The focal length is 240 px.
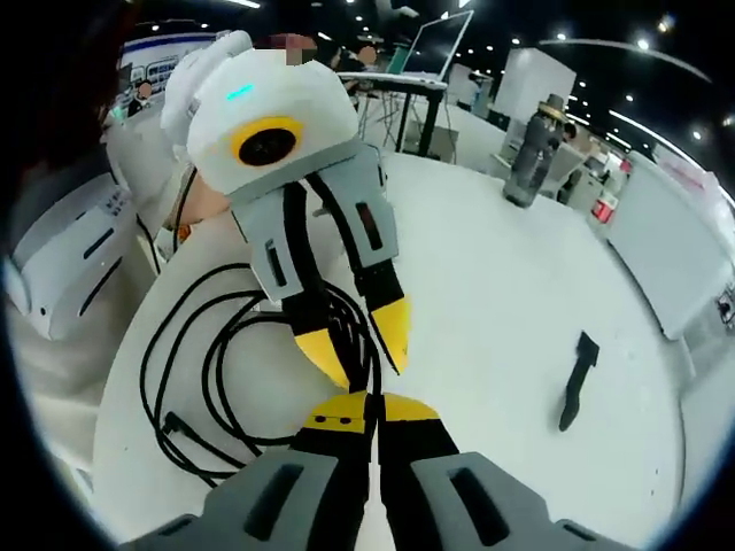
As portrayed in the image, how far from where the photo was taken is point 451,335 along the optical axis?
0.183 m

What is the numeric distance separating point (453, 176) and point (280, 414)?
0.463 m

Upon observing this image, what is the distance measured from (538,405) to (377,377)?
0.135 metres

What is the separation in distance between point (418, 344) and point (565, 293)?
0.225 metres

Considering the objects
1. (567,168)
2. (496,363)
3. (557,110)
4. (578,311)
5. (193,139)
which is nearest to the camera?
(193,139)

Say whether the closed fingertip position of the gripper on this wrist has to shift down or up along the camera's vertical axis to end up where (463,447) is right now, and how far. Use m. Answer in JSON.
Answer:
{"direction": "down", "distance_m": 0.055}

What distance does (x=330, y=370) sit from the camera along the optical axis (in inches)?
5.10

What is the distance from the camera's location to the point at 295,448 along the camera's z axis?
56mm

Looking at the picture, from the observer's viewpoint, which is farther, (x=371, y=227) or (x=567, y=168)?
(x=567, y=168)

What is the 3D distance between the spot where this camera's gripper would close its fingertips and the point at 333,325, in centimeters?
4.7

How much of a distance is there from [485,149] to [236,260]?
1888mm

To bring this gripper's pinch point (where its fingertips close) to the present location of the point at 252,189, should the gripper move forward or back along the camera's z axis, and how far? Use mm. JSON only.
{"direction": "back", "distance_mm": 21}

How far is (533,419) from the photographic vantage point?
0.444 ft

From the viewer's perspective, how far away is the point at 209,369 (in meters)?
0.129

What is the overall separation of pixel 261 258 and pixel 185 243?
17.7 cm

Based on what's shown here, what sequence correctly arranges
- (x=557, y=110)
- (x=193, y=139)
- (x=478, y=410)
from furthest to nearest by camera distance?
1. (x=557, y=110)
2. (x=478, y=410)
3. (x=193, y=139)

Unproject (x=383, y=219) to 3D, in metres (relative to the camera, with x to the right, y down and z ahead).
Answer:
(0.001, -0.029, 0.124)

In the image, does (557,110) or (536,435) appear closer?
(536,435)

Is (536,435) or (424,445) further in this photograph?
(536,435)

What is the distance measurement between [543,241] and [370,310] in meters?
0.342

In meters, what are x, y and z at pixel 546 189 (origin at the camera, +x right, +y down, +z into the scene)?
(1.129, -0.588, 1.305)

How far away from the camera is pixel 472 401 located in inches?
5.73

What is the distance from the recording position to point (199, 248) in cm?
20.4

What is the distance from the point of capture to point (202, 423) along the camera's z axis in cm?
10.2

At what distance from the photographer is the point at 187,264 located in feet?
0.613

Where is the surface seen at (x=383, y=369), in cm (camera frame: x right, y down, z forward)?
(0.2, 6.3, 15.5)

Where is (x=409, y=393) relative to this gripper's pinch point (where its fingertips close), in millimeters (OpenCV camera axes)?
(8, 22, 18)
